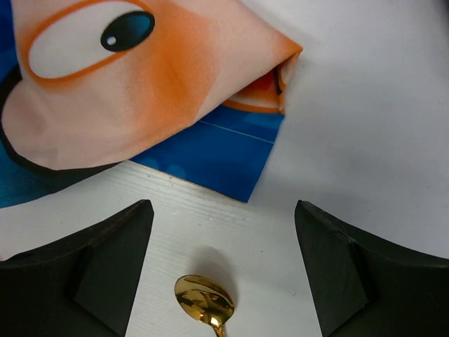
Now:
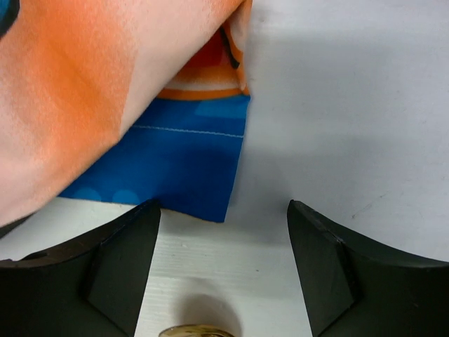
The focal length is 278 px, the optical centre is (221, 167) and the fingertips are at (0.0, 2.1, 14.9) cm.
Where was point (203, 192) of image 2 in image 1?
[235, 178]
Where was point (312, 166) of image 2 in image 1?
[319, 177]
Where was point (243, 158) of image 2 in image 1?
[270, 159]
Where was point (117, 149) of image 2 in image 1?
[181, 134]
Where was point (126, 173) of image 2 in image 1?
[182, 153]
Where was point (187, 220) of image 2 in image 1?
[218, 197]
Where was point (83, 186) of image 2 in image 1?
[149, 156]
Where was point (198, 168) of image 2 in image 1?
[236, 160]
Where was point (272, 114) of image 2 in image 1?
[297, 131]
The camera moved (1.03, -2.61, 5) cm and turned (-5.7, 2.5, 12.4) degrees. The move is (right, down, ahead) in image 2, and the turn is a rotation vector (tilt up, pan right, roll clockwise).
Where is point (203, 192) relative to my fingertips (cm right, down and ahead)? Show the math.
Match in image 1: (235, 178)
Lens distortion: small
Corrected for the turn = (235, 178) rotated by (5.7, -2.5, -12.4) degrees = (222, 149)
Parallax in y = 149 - 192 = -43 px
Pixels from centre = 149 - 167 = -18 px
Depth = (focal length × move down - pixels from centre × move ahead) / parallax = (278 × (-2.61) - (-18) × 5) / (-43) = (-725.58 - (-90)) / (-43) = -635.58 / (-43) = 14.8 cm
Right of the camera = (x - centre x) × depth / focal length = (203 - 221) × 14.8 / 278 = -1.0 cm
Down from the camera = (y - centre y) × depth / focal length = (192 - 167) × 14.8 / 278 = 1.3 cm
From the fingertips = (right, down, depth) - fingertips = (-1.0, 1.3, 14.8) - (0.0, 2.1, 14.9) = (-1.0, -0.8, -0.1) cm
Is that point where the fingertips would close? yes
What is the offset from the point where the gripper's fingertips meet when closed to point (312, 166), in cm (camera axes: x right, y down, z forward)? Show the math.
Match in image 1: (319, 177)
Lens distortion: small
Corrected for the turn = (319, 177) rotated by (5.7, -2.5, -12.4) degrees = (303, 130)
Parallax in y = 130 - 166 = -36 px
Pixels from centre = 130 - 167 = -37 px
Depth = (focal length × move down - pixels from centre × move ahead) / parallax = (278 × (-2.61) - (-37) × 5) / (-36) = (-725.58 - (-185)) / (-36) = -540.58 / (-36) = 15.0 cm
Right of the camera = (x - centre x) × depth / focal length = (312 - 221) × 15.0 / 278 = 4.9 cm
Down from the camera = (y - centre y) × depth / focal length = (166 - 167) × 15.0 / 278 = -0.1 cm
From the fingertips = (right, down, depth) - fingertips = (4.9, -0.1, 15.0) - (0.0, 2.1, 14.9) = (4.9, -2.2, 0.1) cm
Is that point where the fingertips would close? no
